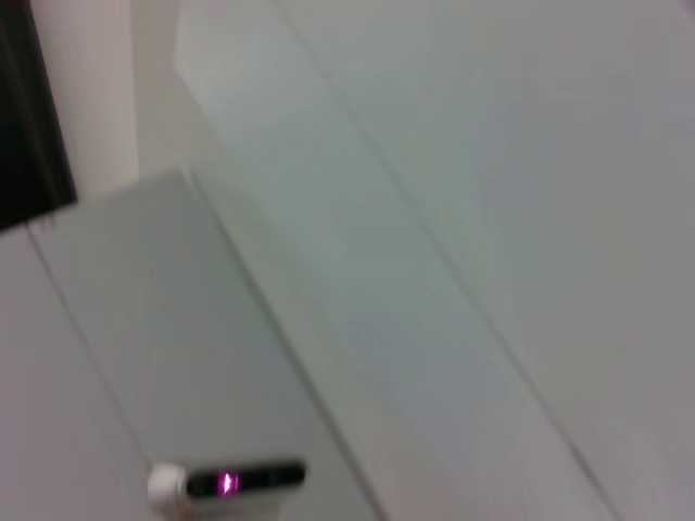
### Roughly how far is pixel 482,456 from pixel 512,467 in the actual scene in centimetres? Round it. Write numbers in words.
six centimetres

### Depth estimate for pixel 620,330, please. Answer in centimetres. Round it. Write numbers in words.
fifty-three centimetres

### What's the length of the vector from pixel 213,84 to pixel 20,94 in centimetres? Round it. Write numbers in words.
one hundred sixty-four centimetres

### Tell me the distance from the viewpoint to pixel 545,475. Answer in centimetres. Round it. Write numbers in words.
seventy-two centimetres

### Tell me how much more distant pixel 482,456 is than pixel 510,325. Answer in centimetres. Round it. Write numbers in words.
seventeen centimetres

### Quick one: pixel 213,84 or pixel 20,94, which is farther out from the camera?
pixel 20,94

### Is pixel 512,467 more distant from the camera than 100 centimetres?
no

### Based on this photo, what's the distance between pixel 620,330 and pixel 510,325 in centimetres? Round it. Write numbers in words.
thirteen centimetres

